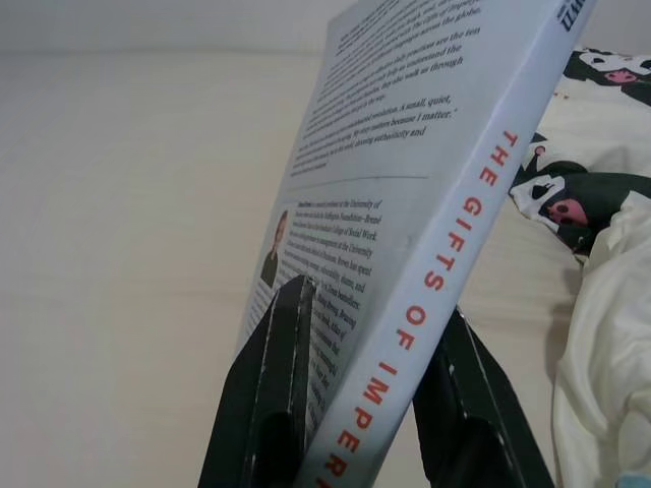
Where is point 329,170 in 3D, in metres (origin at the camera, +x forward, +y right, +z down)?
(0.152, 0.001, -0.027)

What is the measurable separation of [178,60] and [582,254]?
79.5 centimetres

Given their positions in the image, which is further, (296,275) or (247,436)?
(296,275)

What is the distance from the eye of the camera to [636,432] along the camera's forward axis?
0.235 metres

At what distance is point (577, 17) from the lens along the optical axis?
0.079 meters

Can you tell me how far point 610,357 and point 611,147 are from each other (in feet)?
0.963

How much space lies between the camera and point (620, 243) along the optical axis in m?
0.350

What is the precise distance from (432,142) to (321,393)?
2.22 inches

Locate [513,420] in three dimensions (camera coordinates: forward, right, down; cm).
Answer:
(6.4, 2.9, 2.7)

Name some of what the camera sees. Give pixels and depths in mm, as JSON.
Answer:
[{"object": "upright paperback book", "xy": [427, 202], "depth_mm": 77}]

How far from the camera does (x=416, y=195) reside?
83mm

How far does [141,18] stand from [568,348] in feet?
3.143

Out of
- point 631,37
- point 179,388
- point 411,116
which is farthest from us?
point 631,37

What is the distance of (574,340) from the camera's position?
0.290 metres

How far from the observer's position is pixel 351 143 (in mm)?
139

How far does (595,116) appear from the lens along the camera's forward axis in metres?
0.510

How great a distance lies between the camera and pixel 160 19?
0.855 m

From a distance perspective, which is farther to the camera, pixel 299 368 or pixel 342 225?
pixel 342 225
